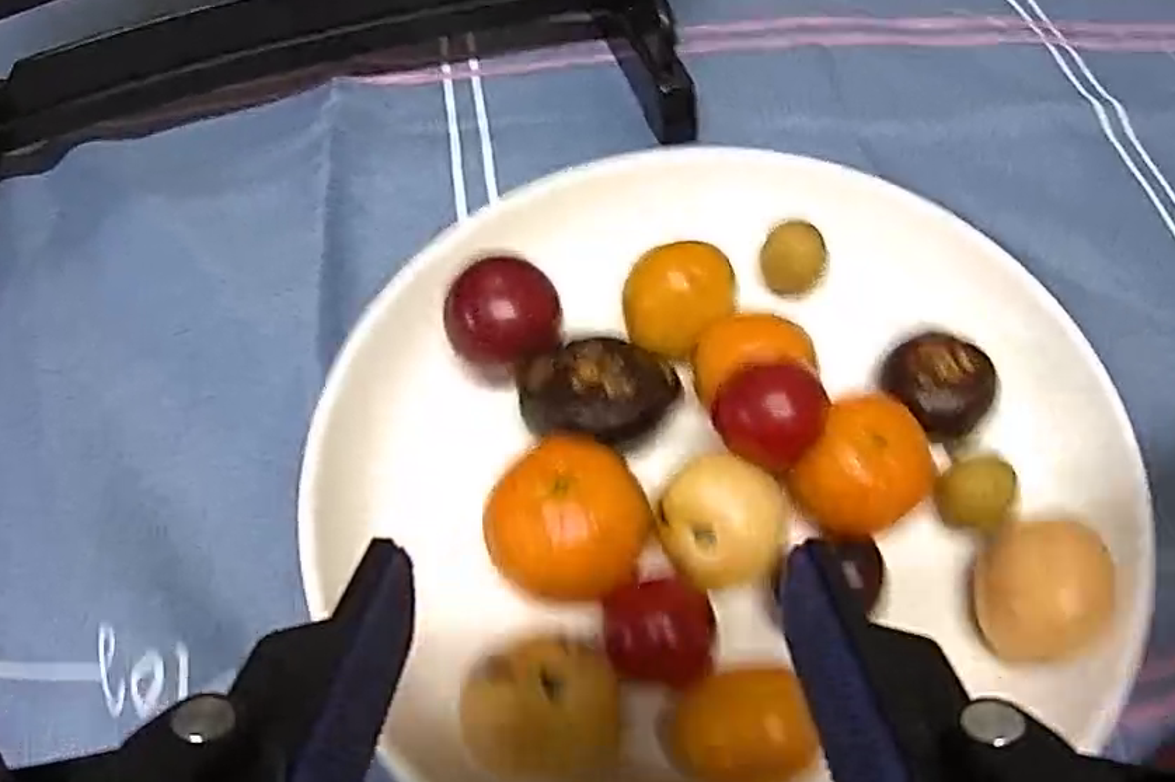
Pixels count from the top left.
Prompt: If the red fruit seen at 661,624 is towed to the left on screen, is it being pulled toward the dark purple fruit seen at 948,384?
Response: no

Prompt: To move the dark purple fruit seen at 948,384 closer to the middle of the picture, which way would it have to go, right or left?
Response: left

